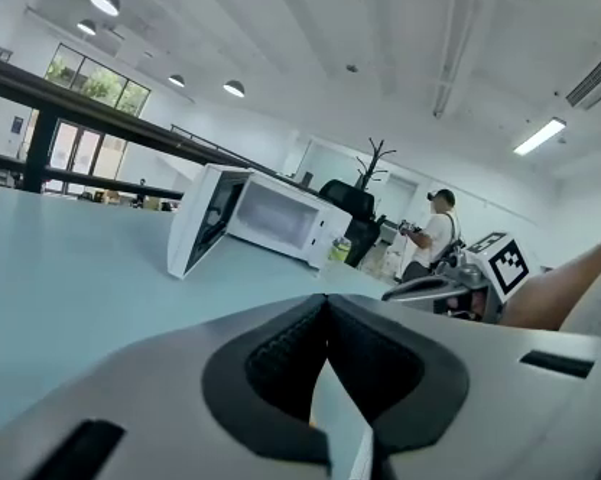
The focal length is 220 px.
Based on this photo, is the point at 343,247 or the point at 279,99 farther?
the point at 279,99

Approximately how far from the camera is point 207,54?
4.152 metres

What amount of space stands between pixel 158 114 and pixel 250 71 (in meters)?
3.268

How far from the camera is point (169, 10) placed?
8.645ft

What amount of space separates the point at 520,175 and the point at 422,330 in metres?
5.087

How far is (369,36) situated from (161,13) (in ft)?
15.135

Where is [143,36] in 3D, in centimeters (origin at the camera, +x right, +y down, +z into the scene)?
(-399.0, -452.1, 319.6)

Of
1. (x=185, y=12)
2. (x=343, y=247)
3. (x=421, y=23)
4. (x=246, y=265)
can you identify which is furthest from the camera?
(x=185, y=12)

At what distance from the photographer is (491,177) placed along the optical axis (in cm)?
312.4

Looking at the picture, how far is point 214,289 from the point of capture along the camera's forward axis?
0.480 m

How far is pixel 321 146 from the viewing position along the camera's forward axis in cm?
465.4

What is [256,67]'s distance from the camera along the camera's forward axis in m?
4.479

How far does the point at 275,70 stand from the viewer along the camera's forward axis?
433.4 centimetres

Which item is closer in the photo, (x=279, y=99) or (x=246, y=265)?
(x=246, y=265)

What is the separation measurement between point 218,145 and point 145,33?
11.497 feet

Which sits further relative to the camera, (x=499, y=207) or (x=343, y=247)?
(x=499, y=207)

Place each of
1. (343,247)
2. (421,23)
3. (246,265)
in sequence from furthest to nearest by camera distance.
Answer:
(421,23), (343,247), (246,265)

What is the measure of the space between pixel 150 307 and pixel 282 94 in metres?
5.590

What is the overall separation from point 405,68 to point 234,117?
14.439 ft

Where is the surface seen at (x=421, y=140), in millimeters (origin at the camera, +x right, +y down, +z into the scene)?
(2395, -1879, 3602)

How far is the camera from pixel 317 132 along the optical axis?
4.429m

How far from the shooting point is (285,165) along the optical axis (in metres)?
4.797

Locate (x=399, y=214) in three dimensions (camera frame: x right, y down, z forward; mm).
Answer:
(2094, -480, 4333)
